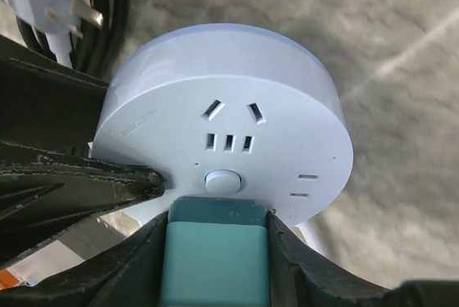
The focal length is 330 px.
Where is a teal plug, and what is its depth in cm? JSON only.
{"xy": [215, 281], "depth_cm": 11.5}
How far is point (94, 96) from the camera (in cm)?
12.7
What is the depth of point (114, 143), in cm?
11.0
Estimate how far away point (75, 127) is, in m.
0.138
